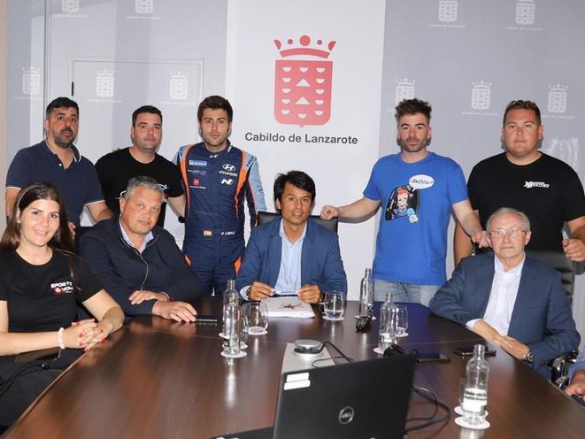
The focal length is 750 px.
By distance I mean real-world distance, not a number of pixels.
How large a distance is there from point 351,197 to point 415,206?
1.34 meters

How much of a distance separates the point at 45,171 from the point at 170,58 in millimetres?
1610

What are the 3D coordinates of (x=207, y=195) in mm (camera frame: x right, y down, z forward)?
(-540, -154, 4718)

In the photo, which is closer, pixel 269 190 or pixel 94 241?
pixel 94 241

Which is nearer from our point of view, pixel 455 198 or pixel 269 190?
pixel 455 198

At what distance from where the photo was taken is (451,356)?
9.23 ft

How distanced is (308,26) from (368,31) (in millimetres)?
456

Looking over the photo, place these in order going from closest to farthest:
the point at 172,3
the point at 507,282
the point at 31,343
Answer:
the point at 31,343
the point at 507,282
the point at 172,3

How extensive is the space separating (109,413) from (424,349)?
4.38 feet

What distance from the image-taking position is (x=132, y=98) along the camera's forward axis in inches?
225

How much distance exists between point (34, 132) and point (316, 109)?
2190mm

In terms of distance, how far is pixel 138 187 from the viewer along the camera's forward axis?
357 centimetres

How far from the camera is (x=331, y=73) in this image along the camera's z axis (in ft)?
19.0

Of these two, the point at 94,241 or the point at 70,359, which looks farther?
the point at 94,241

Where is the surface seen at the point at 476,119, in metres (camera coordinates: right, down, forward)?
(1.39, -0.75, 5.85)

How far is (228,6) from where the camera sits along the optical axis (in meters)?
5.71

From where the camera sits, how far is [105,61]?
5689mm

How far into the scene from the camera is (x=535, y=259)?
3688 millimetres

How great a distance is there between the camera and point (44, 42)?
5.64 metres

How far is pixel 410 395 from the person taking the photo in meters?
1.87

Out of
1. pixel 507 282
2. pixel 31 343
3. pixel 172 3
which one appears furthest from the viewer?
pixel 172 3

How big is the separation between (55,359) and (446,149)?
12.6 feet

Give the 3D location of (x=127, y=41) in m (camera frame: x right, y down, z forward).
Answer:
(-1.27, -1.37, 5.70)
